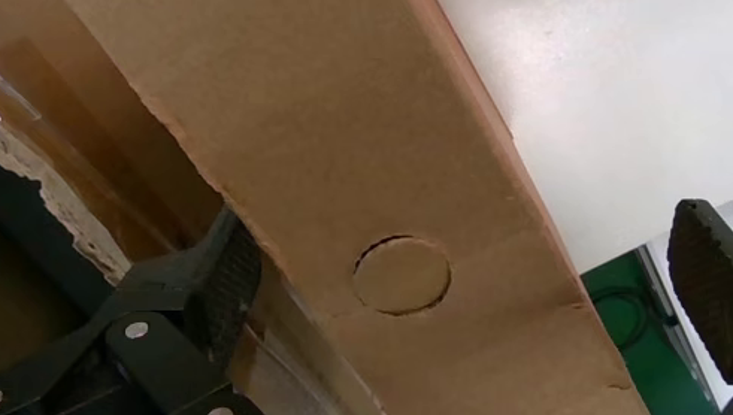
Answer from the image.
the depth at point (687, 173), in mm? 311 mm
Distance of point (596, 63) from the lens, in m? 0.281 m
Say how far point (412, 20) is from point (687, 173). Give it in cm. 25.1 cm
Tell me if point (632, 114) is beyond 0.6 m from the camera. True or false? false
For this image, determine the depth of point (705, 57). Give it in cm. 27.9 cm
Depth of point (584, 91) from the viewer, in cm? 28.8 cm
